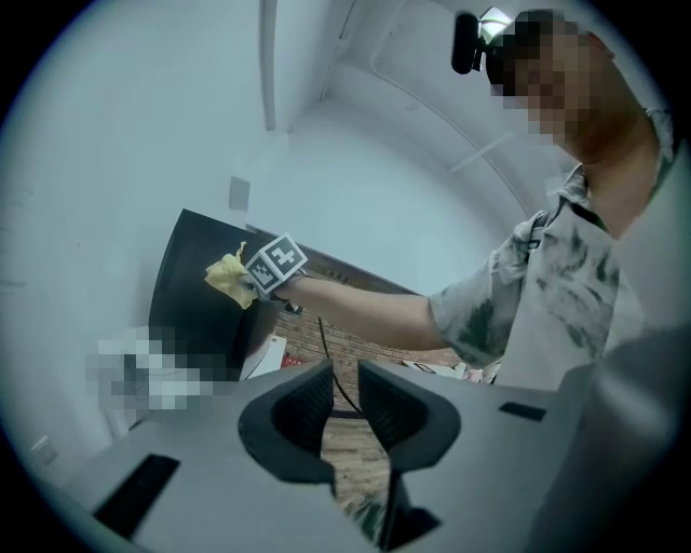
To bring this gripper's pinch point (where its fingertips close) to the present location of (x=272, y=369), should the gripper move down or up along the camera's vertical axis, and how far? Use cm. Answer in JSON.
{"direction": "down", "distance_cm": 35.1}

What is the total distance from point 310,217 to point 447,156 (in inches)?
71.89

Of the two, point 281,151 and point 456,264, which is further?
point 456,264

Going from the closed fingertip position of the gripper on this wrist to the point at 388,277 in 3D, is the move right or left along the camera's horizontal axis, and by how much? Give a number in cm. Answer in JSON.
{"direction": "right", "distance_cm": 34.8}

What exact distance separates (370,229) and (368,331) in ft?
3.703

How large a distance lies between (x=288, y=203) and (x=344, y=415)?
198.8 cm

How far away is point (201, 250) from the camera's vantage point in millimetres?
373

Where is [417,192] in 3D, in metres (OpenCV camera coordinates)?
(0.715, -0.855, 1.430)

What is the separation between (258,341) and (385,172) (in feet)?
5.324

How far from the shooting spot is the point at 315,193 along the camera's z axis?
45.78 inches

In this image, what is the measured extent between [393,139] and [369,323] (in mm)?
1972

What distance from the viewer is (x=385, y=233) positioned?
4.322ft

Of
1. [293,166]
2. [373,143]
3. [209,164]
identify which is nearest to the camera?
[209,164]

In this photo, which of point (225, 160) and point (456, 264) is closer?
point (225, 160)

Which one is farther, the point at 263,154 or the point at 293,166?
the point at 293,166

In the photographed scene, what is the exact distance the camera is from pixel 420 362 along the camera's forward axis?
159.5cm

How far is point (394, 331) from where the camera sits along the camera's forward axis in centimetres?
26.5

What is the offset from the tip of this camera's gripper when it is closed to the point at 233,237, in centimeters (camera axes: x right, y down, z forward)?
(-31.8, -16.9, 28.4)

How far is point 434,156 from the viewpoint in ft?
5.071

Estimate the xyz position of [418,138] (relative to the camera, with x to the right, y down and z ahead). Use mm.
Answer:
(832, -1598, 1422)

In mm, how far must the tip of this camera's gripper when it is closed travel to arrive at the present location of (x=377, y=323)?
169

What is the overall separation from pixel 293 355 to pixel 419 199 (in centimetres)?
185.8

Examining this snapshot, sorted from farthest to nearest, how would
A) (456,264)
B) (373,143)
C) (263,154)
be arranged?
(456,264) > (373,143) > (263,154)

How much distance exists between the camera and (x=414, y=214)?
4.616 ft

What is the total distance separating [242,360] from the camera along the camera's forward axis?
38.9cm

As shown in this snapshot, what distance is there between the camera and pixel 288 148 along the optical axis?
1111mm

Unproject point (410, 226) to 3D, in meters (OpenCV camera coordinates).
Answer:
(0.600, -0.481, 1.391)
